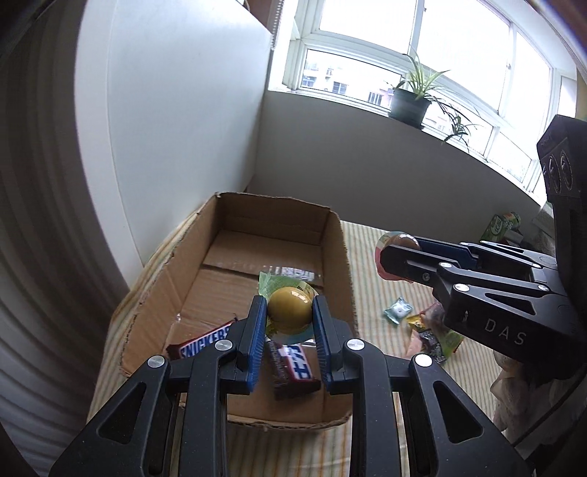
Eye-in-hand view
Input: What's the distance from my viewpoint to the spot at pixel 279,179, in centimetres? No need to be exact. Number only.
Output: 78
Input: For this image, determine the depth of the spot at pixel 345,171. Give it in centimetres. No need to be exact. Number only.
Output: 73
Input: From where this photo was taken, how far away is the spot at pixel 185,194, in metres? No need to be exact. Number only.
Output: 0.31
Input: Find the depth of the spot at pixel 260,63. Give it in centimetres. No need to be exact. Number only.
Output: 47
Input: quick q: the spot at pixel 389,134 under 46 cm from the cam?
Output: No
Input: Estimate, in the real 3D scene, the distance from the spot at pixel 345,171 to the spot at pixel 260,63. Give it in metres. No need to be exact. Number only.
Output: 0.45
